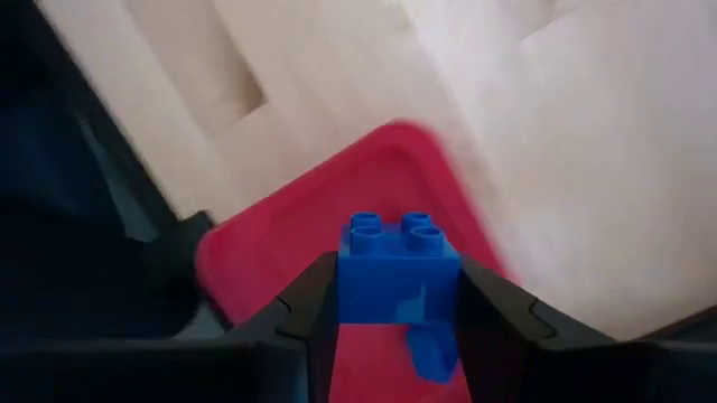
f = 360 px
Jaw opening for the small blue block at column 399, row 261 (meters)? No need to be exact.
0.03 m.
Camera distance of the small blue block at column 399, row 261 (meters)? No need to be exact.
0.09 m.
